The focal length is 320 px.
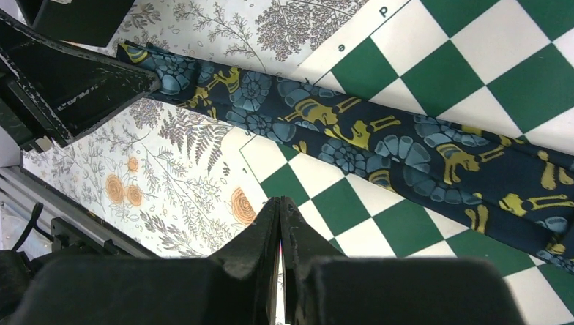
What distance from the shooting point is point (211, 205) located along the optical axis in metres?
0.327

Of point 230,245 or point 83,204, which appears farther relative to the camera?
point 83,204

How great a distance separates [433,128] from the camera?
0.676 ft

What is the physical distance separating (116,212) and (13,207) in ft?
1.061

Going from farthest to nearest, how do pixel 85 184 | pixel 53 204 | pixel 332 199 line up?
pixel 53 204, pixel 85 184, pixel 332 199

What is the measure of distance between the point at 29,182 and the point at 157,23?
408 mm

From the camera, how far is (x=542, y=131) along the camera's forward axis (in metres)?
0.187

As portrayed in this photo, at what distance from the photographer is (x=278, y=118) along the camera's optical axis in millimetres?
259

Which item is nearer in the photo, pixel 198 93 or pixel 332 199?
pixel 332 199

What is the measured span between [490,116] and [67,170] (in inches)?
20.74

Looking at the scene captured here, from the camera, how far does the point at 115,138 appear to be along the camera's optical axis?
1.290 ft

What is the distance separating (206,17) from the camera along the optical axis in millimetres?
296

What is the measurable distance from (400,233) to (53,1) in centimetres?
36.9

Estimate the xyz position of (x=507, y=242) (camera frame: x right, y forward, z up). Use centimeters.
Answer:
(13.4, 19.3, -4.9)

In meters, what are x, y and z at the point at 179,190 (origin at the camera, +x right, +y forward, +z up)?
(-0.119, 0.348, -0.031)

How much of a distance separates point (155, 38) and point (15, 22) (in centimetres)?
16.9

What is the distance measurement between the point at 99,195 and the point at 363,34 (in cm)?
39.7

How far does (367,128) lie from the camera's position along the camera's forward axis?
0.736 feet

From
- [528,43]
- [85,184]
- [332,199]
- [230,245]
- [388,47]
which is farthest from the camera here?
[85,184]

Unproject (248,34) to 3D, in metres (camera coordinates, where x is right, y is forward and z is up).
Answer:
(-0.034, 0.277, 0.112)

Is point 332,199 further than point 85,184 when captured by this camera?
No

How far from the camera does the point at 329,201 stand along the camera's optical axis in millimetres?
261

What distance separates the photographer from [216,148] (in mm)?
314
